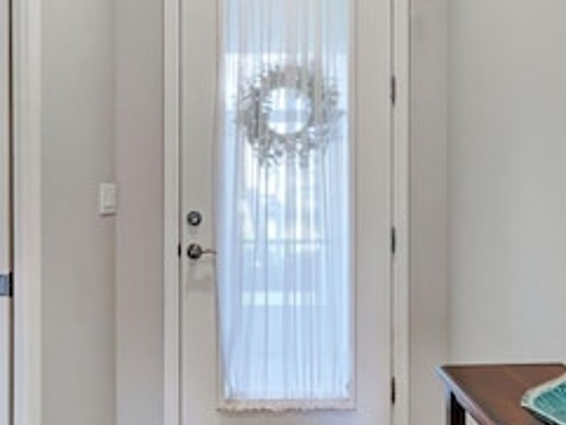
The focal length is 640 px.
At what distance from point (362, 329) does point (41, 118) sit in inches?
62.0

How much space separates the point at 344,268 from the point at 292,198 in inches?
14.5

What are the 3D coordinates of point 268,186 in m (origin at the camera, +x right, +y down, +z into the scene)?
(-0.06, -0.11, 2.68)

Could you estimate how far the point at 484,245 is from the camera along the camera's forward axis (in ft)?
7.44

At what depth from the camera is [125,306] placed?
2713 mm

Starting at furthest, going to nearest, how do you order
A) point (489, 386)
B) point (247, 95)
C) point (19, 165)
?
point (247, 95), point (19, 165), point (489, 386)

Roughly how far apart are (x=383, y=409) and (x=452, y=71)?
57.2 inches

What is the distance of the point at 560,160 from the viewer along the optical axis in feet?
5.51

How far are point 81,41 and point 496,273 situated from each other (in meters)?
1.63

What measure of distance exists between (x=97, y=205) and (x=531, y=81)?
157 cm

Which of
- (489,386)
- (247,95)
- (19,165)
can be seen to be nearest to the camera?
(489,386)

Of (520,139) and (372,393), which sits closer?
(520,139)

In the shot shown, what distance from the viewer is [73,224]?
2.13m

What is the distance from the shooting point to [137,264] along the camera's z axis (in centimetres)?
271

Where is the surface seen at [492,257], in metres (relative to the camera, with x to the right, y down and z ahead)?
(0.71, 0.15, 2.20)

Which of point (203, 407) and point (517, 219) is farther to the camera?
point (203, 407)

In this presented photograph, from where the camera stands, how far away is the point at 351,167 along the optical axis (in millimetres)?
2687

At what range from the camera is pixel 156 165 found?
270cm

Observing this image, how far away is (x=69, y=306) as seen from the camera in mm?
2087

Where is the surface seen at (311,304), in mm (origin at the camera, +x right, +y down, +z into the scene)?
(117, 382, 2712)

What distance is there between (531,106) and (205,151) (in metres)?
1.34

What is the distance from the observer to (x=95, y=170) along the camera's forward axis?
238 cm

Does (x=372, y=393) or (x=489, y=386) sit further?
(x=372, y=393)
